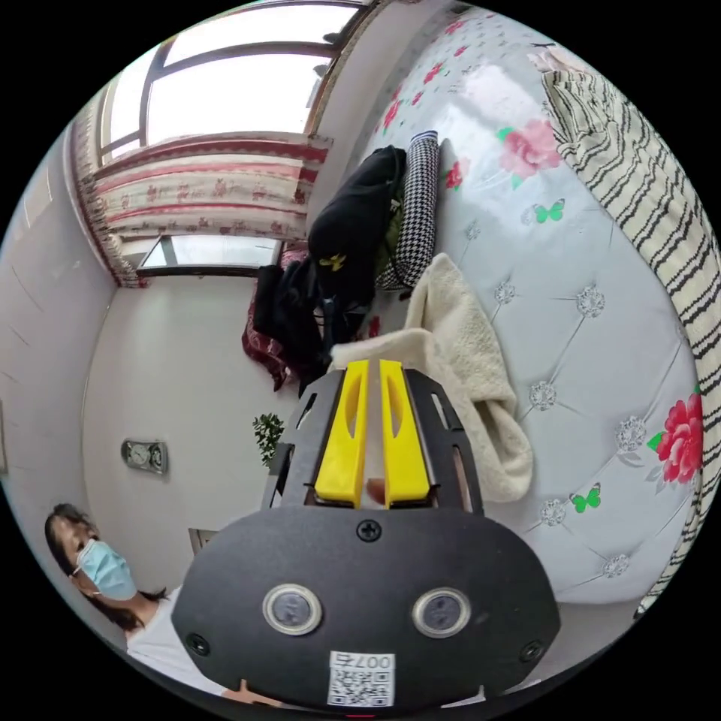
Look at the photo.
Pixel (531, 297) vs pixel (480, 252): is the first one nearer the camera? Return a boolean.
True
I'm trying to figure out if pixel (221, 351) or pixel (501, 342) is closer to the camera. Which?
Looking at pixel (221, 351) and pixel (501, 342), what sits nearer the lens is pixel (501, 342).
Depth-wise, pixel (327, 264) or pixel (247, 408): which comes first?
Of the two, pixel (327, 264) and pixel (247, 408), the one nearest the camera is pixel (327, 264).
